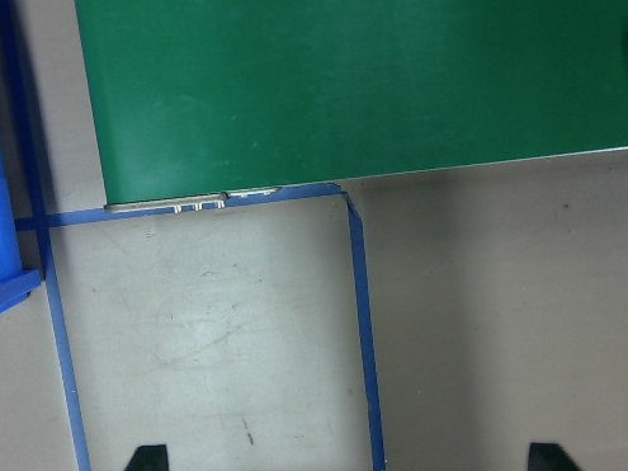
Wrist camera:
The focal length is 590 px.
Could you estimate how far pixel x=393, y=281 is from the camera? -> Roughly 0.46 m from the viewpoint.
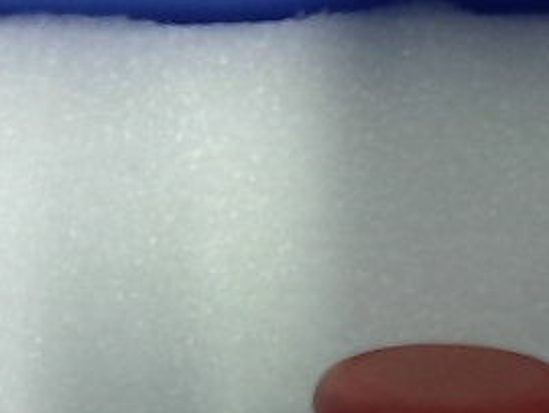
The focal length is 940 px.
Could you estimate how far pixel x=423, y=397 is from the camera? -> Roughly 0.13 m from the viewpoint.
